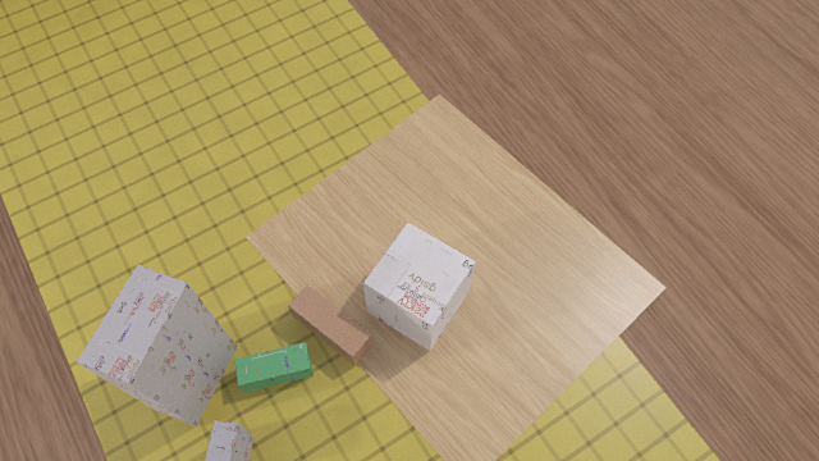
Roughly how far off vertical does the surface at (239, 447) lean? 0 degrees
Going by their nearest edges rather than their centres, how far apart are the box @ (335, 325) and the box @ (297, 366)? 1.9 cm
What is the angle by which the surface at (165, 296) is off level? 0 degrees
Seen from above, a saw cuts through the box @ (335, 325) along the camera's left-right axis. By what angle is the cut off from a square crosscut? 52 degrees
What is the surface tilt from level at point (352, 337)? 0 degrees
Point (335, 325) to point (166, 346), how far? 21.0 cm
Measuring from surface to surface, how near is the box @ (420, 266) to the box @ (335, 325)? 2.8 cm
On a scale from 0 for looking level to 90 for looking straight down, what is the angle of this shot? 63 degrees
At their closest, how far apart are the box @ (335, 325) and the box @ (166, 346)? 7.7 cm
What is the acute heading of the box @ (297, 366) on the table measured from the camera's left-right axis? 14 degrees
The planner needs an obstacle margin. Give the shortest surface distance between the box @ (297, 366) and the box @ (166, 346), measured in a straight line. 1.6 cm
